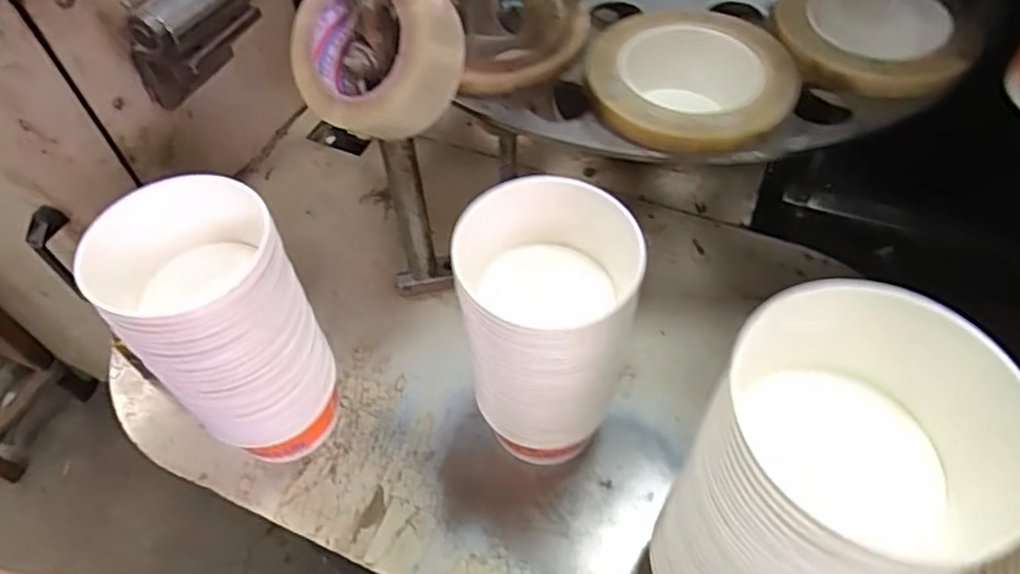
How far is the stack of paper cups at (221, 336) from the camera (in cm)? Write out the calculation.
Edge pixels: (125, 194), (323, 441)
Physical span: about 24.1 cm
Span in pixels = sqrt((323 - 125)^2 + (441 - 194)^2) = 317 px
Focal length: about 660 px
Depth = focal length * physical span / span in pixels = 660 * 24.1 / 317 = 50.2 cm
